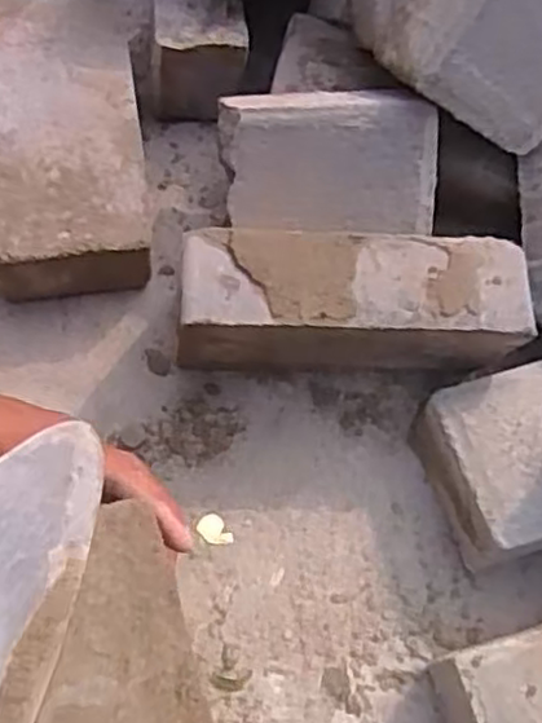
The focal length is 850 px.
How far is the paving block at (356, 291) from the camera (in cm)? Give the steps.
Opposite edges: (179, 298), (532, 300)
Actual span ~ 23.0 cm
Apparent span = sqrt((532 - 179)**2 + (300 - 298)**2) = 353 px
Depth = focal length * actual span / apparent span = 850 * 23.0 / 353 = 55.4 cm
